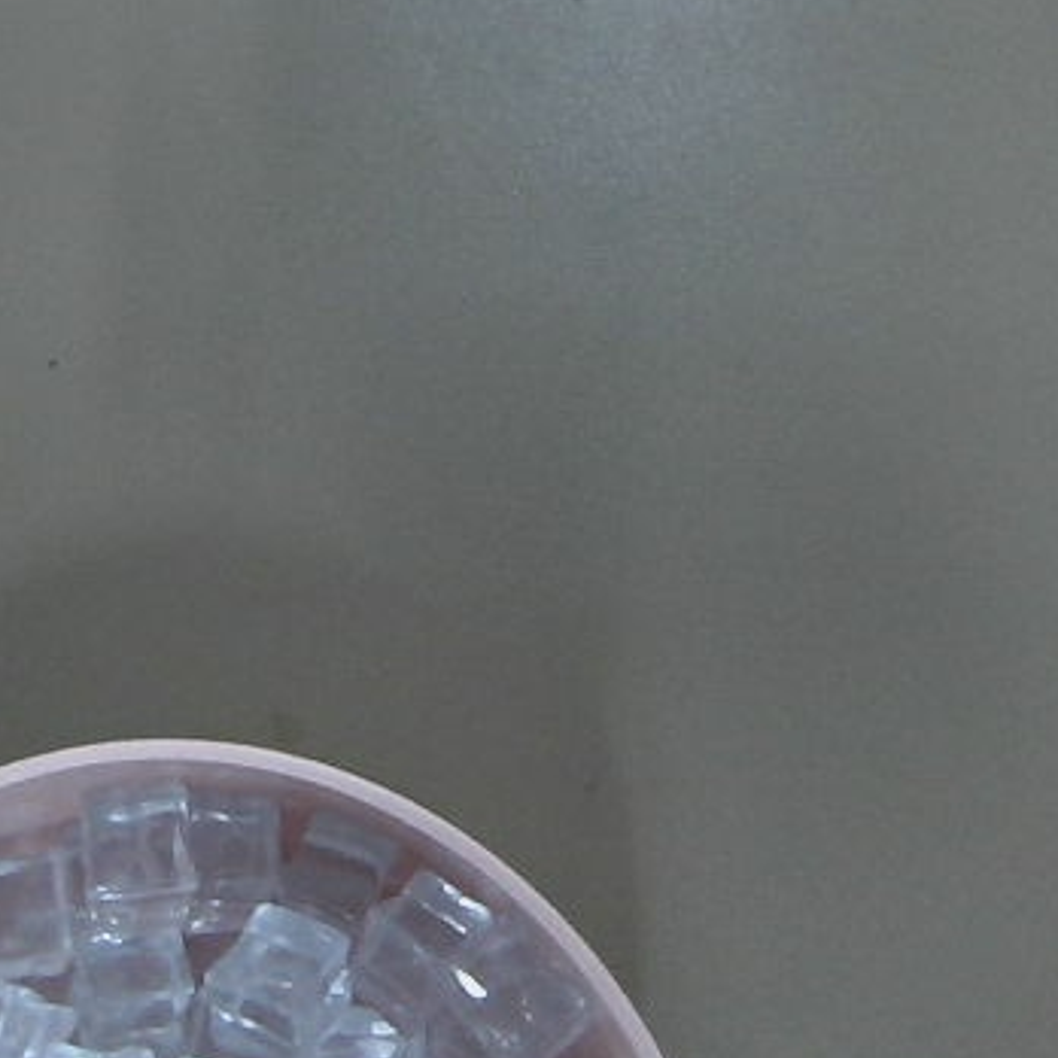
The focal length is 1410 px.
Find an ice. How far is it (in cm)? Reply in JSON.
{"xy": [232, 828], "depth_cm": 30.2}
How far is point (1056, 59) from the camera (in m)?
0.365
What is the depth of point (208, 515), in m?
0.368
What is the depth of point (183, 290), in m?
0.381
